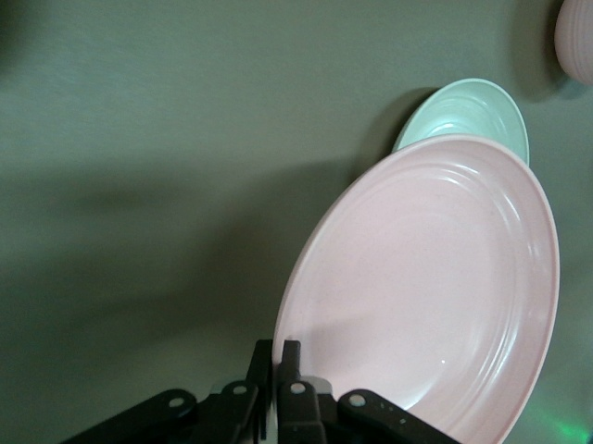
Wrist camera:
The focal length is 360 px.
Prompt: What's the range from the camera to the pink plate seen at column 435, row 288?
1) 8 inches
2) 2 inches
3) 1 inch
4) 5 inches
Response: 1

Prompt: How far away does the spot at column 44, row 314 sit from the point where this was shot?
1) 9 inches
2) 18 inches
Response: 1

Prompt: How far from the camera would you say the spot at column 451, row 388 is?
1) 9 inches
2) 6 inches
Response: 1

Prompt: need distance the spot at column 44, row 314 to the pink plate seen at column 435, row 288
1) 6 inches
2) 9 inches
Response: 2

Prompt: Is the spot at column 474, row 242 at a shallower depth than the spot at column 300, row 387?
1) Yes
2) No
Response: 2

